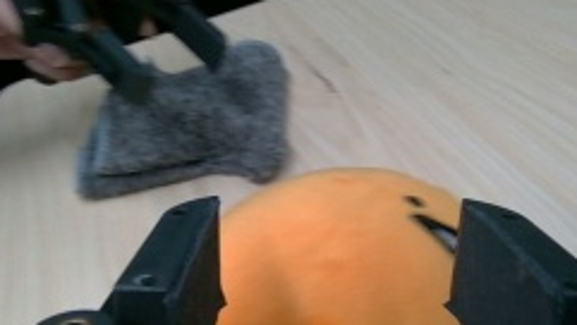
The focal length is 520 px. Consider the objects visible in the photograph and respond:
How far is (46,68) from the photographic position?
349mm

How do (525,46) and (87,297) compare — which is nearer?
(87,297)

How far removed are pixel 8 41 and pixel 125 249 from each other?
16.7cm

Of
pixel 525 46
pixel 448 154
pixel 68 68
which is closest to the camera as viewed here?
pixel 448 154

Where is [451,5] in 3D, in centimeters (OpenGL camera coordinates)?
(14.6, 13.9, -47.5)

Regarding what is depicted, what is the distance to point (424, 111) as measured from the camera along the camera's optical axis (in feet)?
1.184

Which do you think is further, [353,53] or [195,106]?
[353,53]

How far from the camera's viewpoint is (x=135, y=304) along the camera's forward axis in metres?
0.069

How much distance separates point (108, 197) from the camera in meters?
0.343

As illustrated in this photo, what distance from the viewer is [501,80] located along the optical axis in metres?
0.373

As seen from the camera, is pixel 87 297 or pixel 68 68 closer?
pixel 87 297

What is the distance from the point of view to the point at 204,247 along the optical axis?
89 mm

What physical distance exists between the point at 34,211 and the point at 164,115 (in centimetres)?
11.1

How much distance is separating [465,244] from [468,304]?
1.1cm

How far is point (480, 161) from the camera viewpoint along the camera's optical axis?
312 mm

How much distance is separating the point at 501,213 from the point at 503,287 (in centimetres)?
1.6

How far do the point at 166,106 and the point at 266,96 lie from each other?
7.4cm

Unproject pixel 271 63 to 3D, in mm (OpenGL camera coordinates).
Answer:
(-13, 74, -398)

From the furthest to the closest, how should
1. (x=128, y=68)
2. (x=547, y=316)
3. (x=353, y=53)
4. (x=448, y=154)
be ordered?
(x=353, y=53) > (x=448, y=154) > (x=128, y=68) > (x=547, y=316)

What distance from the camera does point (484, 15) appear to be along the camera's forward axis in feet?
1.482

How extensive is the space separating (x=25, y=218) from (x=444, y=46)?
33.5 centimetres

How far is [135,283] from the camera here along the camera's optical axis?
71 mm

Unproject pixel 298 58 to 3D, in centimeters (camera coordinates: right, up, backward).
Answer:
(0.8, 8.7, -44.5)
